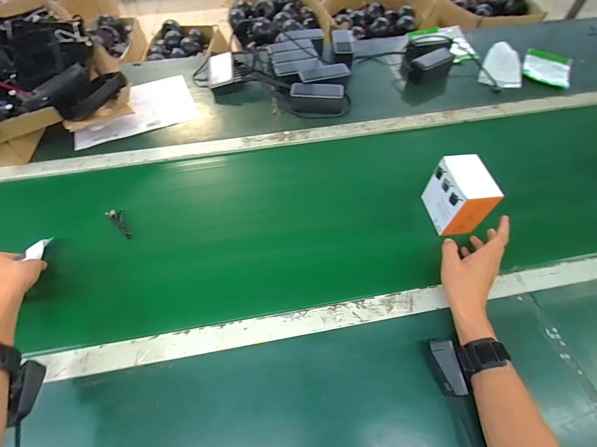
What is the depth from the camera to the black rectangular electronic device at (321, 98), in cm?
75.1
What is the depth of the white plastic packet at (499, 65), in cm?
87.7
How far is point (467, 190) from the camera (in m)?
0.513
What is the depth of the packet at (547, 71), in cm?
87.6
